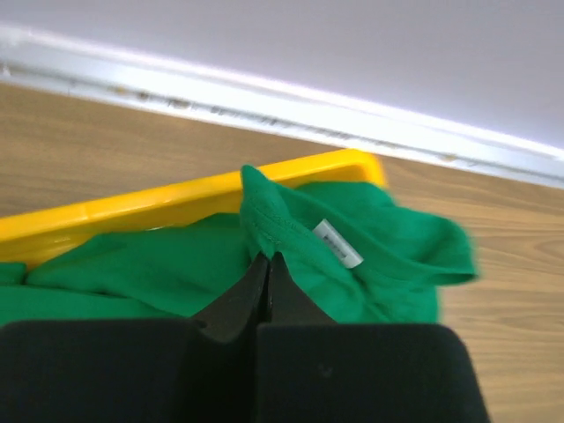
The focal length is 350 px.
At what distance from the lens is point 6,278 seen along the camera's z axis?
0.678 feet

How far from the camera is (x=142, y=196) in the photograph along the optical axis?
20.1 cm

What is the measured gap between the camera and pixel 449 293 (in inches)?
12.44

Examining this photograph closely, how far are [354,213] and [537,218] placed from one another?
250mm

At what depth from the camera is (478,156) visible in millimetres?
356

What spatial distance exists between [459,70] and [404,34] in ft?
0.202

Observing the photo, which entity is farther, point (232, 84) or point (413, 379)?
point (232, 84)

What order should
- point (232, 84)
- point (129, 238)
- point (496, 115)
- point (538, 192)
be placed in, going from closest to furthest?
point (129, 238) → point (232, 84) → point (496, 115) → point (538, 192)

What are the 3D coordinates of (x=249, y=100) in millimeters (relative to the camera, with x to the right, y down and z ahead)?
(-31, -103, 304)

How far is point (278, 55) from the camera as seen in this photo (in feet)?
0.874

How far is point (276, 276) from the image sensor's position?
0.364ft

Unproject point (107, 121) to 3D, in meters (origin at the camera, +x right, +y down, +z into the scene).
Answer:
(-0.134, -0.072, 0.259)

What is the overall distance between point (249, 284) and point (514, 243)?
34.0cm

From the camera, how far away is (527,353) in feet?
1.085

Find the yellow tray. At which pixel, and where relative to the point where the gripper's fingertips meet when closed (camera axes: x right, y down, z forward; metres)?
[133,211], offset (-0.082, -0.019, 0.050)

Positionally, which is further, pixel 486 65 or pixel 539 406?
pixel 539 406

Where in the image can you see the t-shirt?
(379, 265)

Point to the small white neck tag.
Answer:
[337,244]

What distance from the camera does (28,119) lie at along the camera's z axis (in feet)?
0.808

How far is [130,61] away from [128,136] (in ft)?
0.221
